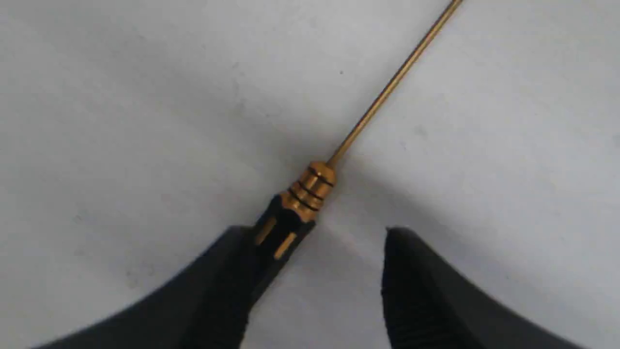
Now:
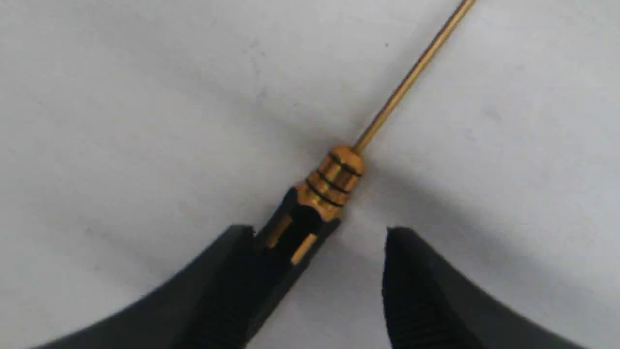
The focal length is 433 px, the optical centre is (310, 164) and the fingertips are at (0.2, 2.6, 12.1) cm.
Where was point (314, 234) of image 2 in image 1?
[294, 233]
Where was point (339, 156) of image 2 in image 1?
[316, 170]
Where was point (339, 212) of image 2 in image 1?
[314, 215]
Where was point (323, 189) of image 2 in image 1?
[303, 196]
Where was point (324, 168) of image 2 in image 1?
[304, 180]
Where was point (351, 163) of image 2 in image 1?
[326, 175]
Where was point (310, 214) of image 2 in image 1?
[291, 217]
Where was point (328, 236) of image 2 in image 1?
[305, 235]
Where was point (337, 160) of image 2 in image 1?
[314, 173]
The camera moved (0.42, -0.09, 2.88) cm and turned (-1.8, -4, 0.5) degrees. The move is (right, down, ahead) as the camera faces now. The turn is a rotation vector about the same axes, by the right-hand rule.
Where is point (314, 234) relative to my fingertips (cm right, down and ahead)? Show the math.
Same point in image 1: (294, 233)
Lens distortion: small
With the camera's turn undone = (294, 233) rotated by (1.8, 4, -0.5) degrees = (325, 219)
Parallax in y = 219 − 234 = -15 px
Pixels from centre = 219 − 164 = 55 px
Depth = (focal length × move down − pixels from centre × move ahead) ÷ parallax = (433 × (-0.09) − 55 × 2.88) ÷ (-15) = (-38.97 − 158.4) ÷ (-15) = -197.37 ÷ (-15) = 13.2 cm
Right of the camera = (x − centre x) × depth ÷ focal length = (314 − 310) × 13.2 ÷ 433 = 0.1 cm
Down from the camera = (y − centre y) × depth ÷ focal length = (234 − 164) × 13.2 ÷ 433 = 2.1 cm
Offset = (right, down, depth) − fingertips = (0.1, 2.1, 13.2) − (0.2, 2.6, 12.1) = (-0.1, -0.5, 1.1) cm
Would the fingertips close on that exact spot? maybe
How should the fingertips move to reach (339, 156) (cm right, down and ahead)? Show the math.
Same point in image 1: (316, 170)
Lens distortion: small
With the camera's turn undone = (316, 170) rotated by (1.8, 4, -0.5) degrees = (346, 156)
Parallax in x = 346 − 339 = 7 px, too small to triangulate
Depth ≈ 12.9 cm
Right of the camera = (x − centre x) × depth ÷ focal length = (339 − 310) × 12.9 ÷ 433 = 0.9 cm
Down from the camera = (y − centre y) × depth ÷ focal length = (156 − 164) × 12.9 ÷ 433 = -0.2 cm
Offset = (right, down, depth) − fingertips = (0.9, -0.2, 12.9) − (0.2, 2.6, 12.1) = (0.7, -2.8, 0.8) cm
Would the fingertips close on that exact spot? no
